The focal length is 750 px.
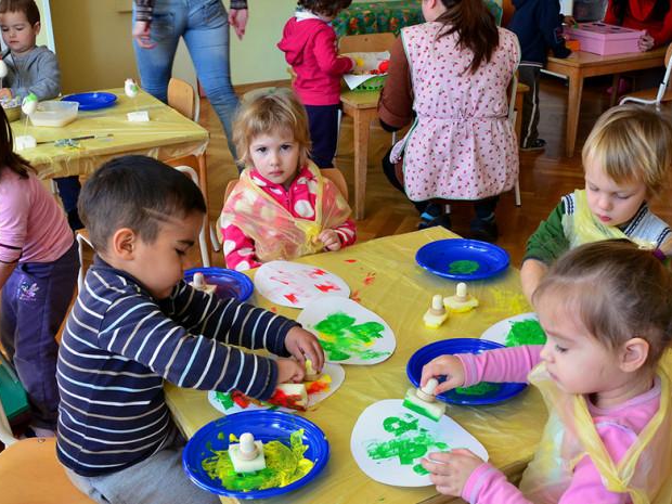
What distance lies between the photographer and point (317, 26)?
12.5 feet

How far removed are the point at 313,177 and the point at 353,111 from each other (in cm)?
166

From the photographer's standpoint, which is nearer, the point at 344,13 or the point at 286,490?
the point at 286,490

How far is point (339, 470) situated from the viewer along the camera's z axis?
117cm

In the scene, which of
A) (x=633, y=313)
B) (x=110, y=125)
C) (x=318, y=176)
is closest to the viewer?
(x=633, y=313)

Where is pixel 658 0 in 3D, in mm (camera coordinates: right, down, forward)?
(2528, -1972, 5900)

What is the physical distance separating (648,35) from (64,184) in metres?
4.23

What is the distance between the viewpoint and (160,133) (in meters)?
2.90

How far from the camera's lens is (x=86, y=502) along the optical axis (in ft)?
4.81

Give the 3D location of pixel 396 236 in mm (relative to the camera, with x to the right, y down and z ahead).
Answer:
(166, -42, 2064)

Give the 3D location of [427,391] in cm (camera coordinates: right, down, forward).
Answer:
(16, 24, 129)

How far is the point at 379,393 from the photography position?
1.36 m

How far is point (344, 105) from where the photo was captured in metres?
3.98

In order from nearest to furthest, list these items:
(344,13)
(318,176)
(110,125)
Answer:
(318,176) < (110,125) < (344,13)

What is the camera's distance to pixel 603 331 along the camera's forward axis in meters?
1.06

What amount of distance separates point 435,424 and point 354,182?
3060mm

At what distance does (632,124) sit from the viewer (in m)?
1.70

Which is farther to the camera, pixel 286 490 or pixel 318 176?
pixel 318 176

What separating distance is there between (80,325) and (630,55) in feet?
15.8

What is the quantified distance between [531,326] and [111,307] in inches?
33.4

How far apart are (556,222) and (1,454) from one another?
1.40 m

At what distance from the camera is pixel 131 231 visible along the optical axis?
1.34 meters

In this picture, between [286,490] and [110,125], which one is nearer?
[286,490]
